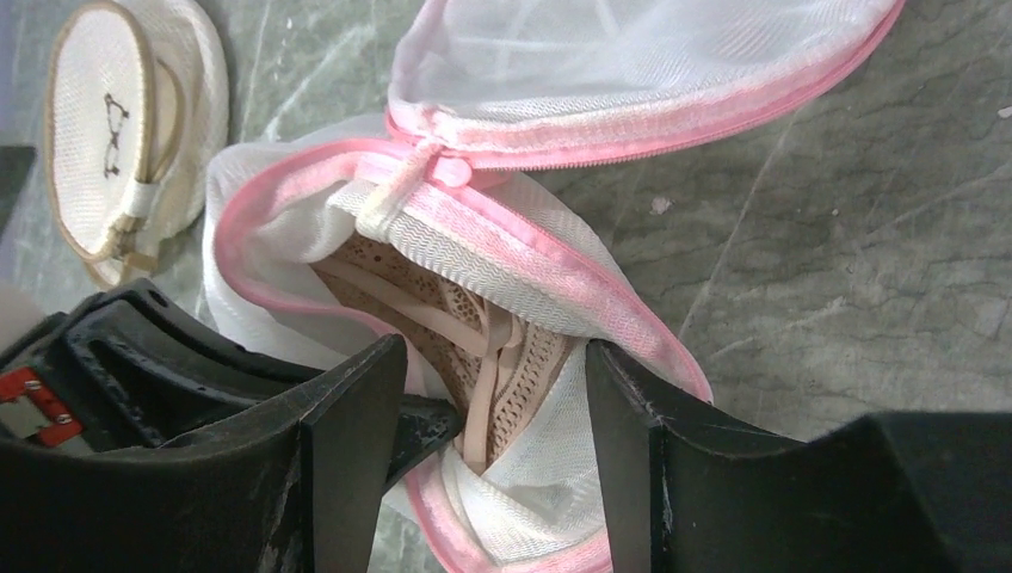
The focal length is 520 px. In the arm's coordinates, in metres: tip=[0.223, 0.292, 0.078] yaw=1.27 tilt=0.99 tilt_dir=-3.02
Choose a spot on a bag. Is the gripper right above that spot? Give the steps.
Bag: at (377, 235)
Spot straight below the gripper: (546, 339)
Error right in the image ≈ -0.022 m
Error up in the image ≈ 0.032 m
Image right, in the arm's axes = (cos(yaw), sin(yaw)) = (cos(1.27), sin(1.27)) = (0.296, 0.955)
Image up, in the arm's axes = (-sin(yaw), cos(yaw)) = (-0.955, 0.296)
Move = error right × image right + error up × image up = -0.022 × (0.296, 0.955) + 0.032 × (-0.955, 0.296) = (-0.037, -0.012) m
New position = tip + move = (0.223, 0.292) + (-0.037, -0.012) = (0.186, 0.280) m
Length of the move = √((-0.037)² + (-0.012)²) = 0.039 m
Lined up (within 0.02 m)? 0.039 ≥ 0.02, so no
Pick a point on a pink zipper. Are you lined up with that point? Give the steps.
Pink zipper: at (563, 152)
Spot straight below the gripper: (546, 339)
Error right in the image ≈ 0.023 m
Error up in the image ≈ 0.053 m
Image right, in the arm's axes = (cos(yaw), sin(yaw)) = (cos(1.27), sin(1.27)) = (0.296, 0.955)
Image up, in the arm's axes = (-sin(yaw), cos(yaw)) = (-0.955, 0.296)
Move = error right × image right + error up × image up = 0.023 × (0.296, 0.955) + 0.053 × (-0.955, 0.296) = (-0.044, 0.038) m
New position = tip + move = (0.223, 0.292) + (-0.044, 0.038) = (0.179, 0.330) m
Length of the move = √((-0.044)² + 0.038²) = 0.058 m
Lined up (within 0.02 m)? 0.058 ≥ 0.02, so no
